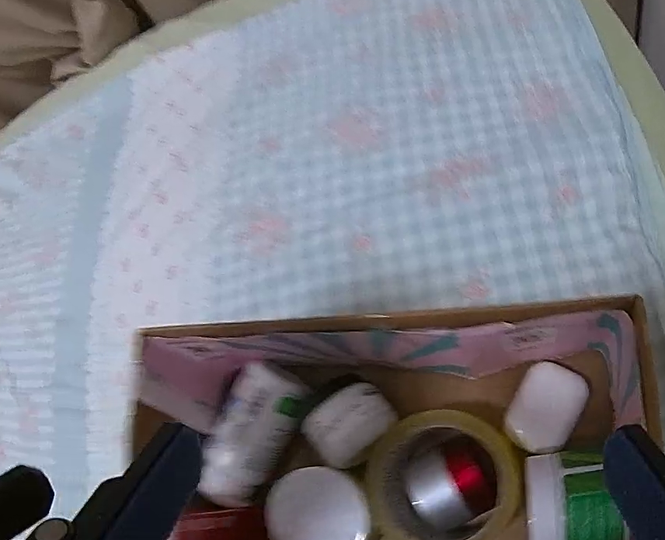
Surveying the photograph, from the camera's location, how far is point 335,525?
0.860ft

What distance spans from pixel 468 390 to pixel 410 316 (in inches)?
3.77

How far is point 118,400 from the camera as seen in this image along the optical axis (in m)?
0.42

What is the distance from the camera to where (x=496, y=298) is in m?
0.32

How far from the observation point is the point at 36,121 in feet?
2.33

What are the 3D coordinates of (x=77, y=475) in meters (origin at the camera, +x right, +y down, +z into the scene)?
(-0.274, 0.206, 0.411)

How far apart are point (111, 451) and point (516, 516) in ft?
1.20

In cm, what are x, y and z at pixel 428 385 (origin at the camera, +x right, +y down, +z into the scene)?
(6.4, 7.8, 30.8)

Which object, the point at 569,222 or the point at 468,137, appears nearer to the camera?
the point at 569,222

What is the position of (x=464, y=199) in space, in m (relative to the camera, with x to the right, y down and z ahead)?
(0.100, -0.054, 0.350)

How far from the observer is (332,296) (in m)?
0.37

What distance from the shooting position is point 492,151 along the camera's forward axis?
35.6 cm

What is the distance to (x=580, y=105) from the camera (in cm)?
33.8

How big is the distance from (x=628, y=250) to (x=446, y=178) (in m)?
0.15

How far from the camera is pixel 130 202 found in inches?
20.11

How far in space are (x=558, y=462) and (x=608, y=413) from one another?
6.5 centimetres

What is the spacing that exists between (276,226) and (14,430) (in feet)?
1.40

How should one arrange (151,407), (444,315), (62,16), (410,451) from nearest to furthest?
(444,315) < (410,451) < (151,407) < (62,16)

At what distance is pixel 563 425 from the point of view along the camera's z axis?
0.25 metres

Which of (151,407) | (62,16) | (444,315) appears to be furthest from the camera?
(62,16)

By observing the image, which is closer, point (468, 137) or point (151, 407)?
point (151, 407)

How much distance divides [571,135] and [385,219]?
0.17 metres
